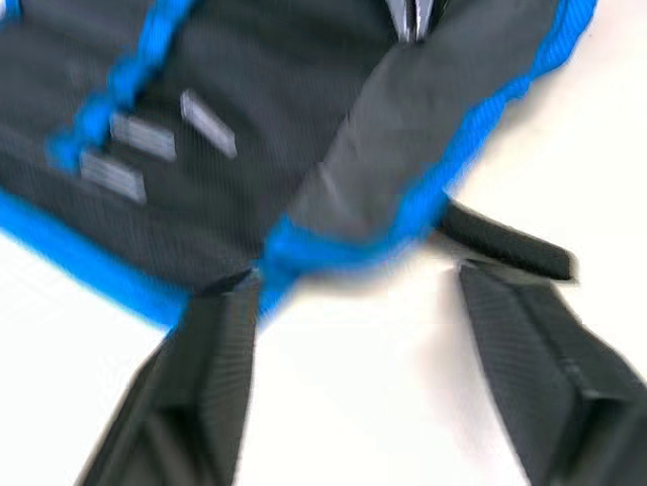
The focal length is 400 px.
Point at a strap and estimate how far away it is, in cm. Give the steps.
Pixel: (505, 237)
Edge pixels: (441, 216), (573, 274)
Apparent span = sqrt((573 - 441)**2 + (274 - 216)**2) = 144 px
Actual span ~ 3.4 cm
Depth = focal length * actual span / apparent span = 400 * 3.4 / 144 = 9.4 cm
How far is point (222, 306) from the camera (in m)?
0.073
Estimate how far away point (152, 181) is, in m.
0.126
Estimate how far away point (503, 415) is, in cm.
7.8
